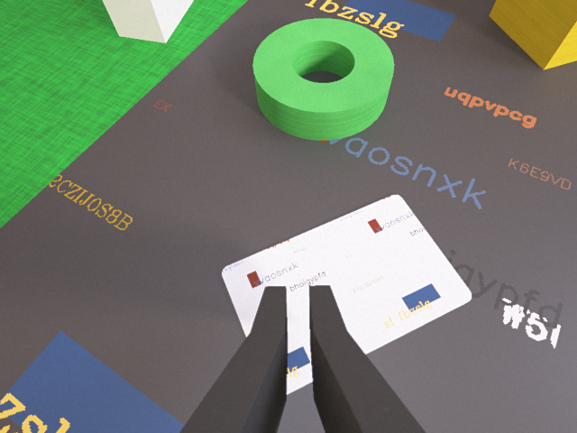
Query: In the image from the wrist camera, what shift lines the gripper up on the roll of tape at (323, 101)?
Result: 1.2 cm to the right, 7.2 cm up
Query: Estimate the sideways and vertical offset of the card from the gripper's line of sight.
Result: 2.7 cm to the right, 0.3 cm up
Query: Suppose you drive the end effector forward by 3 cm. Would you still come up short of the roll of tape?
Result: yes
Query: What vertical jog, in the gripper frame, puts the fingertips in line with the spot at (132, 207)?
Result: 2.5 cm up
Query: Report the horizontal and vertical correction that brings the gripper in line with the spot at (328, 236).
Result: 1.3 cm to the right, 1.6 cm up
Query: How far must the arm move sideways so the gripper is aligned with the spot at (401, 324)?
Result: 3.9 cm to the right
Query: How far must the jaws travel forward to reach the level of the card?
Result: 2.5 cm
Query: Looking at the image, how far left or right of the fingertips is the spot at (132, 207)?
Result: 7.5 cm to the left
